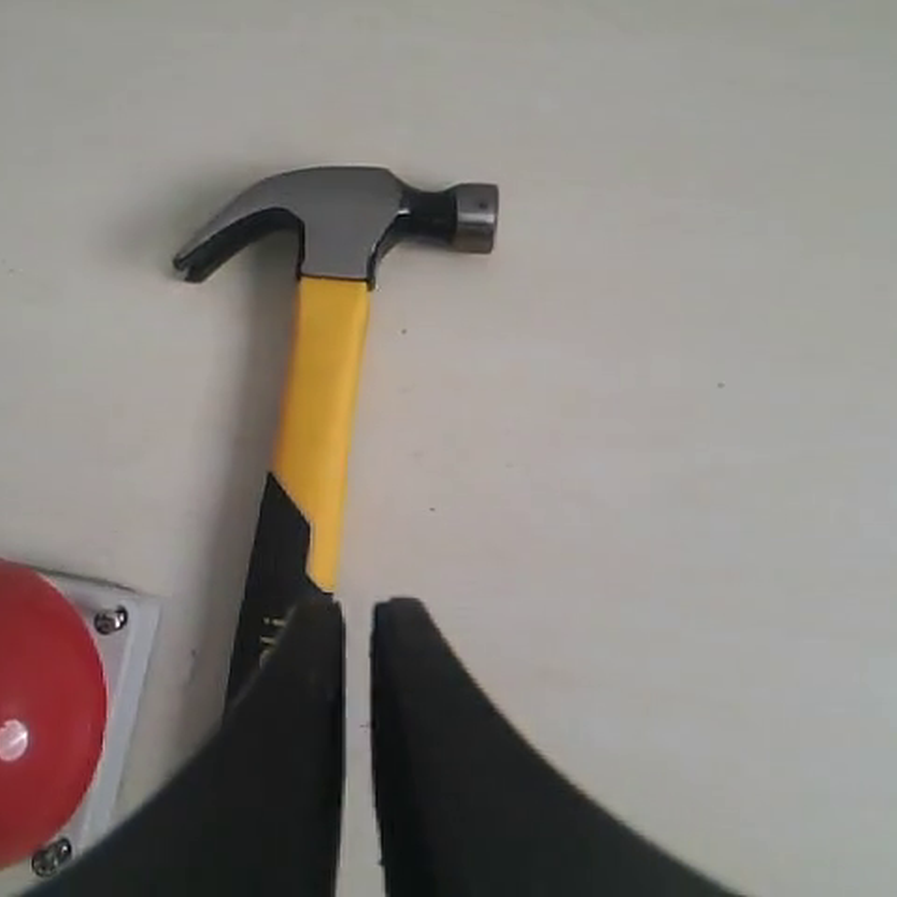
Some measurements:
am I lined up on the hammer located at column 348, row 213 to within 1.8 centimetres
True or false? False
What forward advance puts the fingertips level with the hammer located at column 348, row 213? Round it. Say it as you would aloud. Twenty-one centimetres
